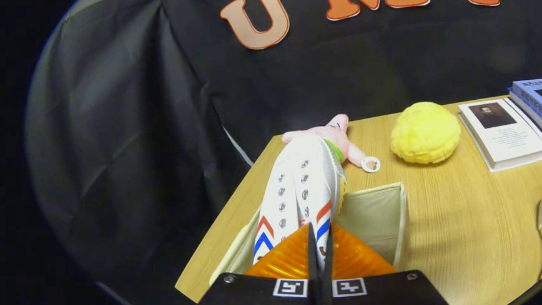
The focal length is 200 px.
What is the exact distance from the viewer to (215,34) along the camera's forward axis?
732 millimetres

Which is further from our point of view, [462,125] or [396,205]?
[462,125]

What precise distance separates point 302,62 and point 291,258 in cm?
72.8

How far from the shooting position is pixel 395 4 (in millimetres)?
371

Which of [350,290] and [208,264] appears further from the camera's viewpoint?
[208,264]

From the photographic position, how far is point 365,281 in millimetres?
63

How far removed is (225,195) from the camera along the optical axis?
1008 mm

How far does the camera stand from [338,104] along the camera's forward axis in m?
0.723

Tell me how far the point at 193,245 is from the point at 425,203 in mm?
951

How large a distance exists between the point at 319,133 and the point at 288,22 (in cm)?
48.7

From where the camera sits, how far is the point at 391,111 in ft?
2.093

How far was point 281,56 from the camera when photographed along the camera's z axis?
0.689 meters

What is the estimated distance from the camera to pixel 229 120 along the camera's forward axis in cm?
101.1

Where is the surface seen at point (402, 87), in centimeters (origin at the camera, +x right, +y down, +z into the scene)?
(43.6, -25.7, 55.7)

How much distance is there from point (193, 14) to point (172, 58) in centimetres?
25.4

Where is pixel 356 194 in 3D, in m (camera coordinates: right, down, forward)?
(0.091, 0.054, 0.204)

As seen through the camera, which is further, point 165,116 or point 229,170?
point 229,170

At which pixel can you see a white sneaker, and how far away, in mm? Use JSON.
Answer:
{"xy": [300, 188], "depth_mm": 168}
